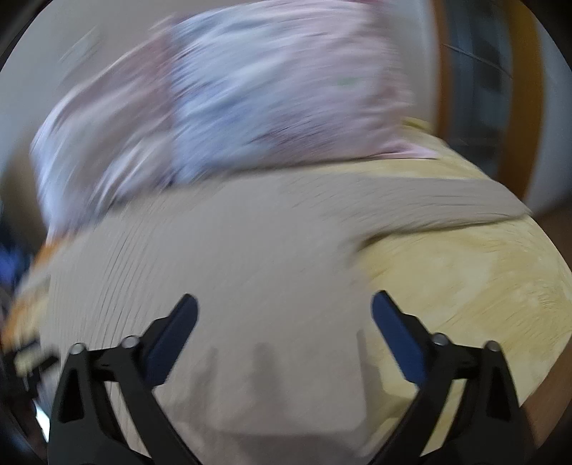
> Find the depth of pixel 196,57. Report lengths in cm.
28.6 cm
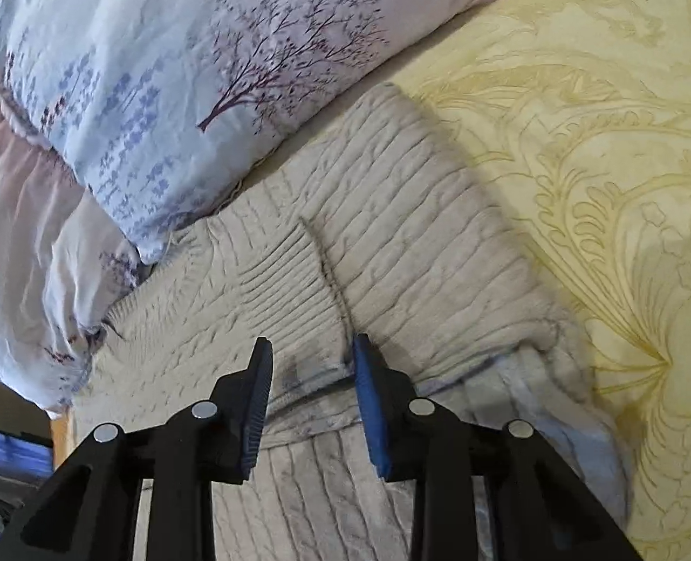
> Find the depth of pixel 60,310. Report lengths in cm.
28.3 cm
